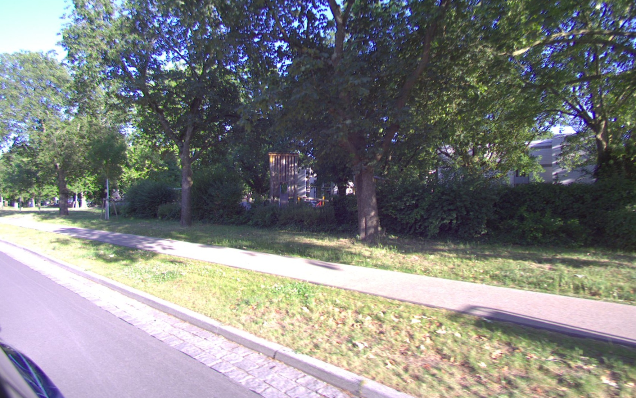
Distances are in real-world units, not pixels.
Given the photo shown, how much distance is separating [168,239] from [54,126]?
20.4 metres

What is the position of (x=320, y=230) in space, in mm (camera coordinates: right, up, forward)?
(71, -1062, 12381)

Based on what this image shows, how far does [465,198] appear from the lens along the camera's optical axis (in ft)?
30.6

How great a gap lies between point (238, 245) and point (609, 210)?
9.28 m

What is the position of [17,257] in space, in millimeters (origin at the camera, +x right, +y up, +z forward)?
(-8273, -1561, 9892)

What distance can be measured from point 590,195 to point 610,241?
110cm

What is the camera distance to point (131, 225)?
18.7 meters

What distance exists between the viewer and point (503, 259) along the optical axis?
6924 millimetres

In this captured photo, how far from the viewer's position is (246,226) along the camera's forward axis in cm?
1535

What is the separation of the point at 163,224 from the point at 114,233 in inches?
104

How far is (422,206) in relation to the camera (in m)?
10.3

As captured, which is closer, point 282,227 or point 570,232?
point 570,232

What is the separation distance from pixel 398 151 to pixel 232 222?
9036 millimetres

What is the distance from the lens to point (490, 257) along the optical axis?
7.14 m

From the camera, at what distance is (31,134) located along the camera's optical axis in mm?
25095

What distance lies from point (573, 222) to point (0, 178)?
63798 millimetres

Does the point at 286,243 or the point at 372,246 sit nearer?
the point at 372,246

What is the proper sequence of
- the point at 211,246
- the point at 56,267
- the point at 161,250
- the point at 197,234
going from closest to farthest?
the point at 56,267
the point at 161,250
the point at 211,246
the point at 197,234

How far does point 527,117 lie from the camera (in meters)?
29.6

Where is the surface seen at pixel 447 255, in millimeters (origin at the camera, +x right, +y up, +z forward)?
(2755, -1153, 7668)

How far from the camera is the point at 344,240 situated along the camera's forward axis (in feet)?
32.5

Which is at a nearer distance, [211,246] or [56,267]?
[56,267]

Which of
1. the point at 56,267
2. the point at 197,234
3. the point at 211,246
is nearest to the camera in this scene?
the point at 56,267
